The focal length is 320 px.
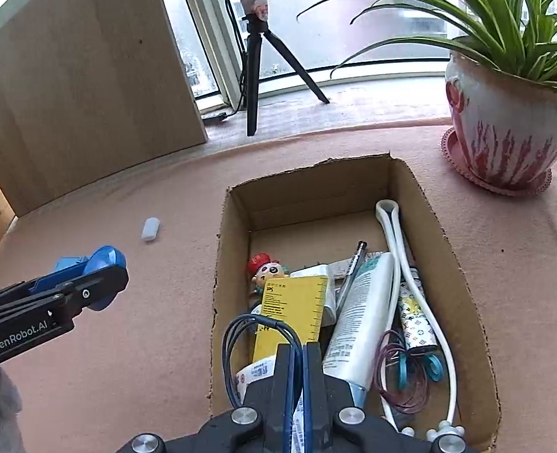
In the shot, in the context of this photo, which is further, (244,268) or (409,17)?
(409,17)

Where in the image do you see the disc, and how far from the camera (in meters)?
[106, 263], 0.181 meters

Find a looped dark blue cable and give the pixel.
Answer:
[239,341]

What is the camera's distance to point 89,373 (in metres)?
0.27

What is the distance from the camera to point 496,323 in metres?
0.21

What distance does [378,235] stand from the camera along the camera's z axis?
0.29 meters

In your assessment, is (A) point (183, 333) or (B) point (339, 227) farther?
(B) point (339, 227)

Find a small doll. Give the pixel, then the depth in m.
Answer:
[268, 268], 0.273 m

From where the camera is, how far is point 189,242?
36.3 centimetres

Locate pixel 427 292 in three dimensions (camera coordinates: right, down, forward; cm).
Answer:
(12.3, 5.2, 23.9)

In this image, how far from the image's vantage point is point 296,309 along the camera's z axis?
22.5 centimetres

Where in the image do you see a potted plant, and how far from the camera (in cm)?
(512,117), 22.0 cm

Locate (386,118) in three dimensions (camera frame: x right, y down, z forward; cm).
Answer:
(16.2, -17.0, 45.3)

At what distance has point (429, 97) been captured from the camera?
0.48m

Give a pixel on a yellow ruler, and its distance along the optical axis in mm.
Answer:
(294, 309), 226 mm

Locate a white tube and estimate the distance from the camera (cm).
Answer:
[361,315], 20.4 cm

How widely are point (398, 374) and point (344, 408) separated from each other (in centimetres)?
13.6

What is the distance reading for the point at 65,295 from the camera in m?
0.13

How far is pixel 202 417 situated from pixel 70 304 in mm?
154

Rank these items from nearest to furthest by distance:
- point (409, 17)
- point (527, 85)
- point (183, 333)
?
1. point (527, 85)
2. point (183, 333)
3. point (409, 17)

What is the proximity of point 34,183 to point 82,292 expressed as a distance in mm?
612

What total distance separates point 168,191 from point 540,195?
494mm

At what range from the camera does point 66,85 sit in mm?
441
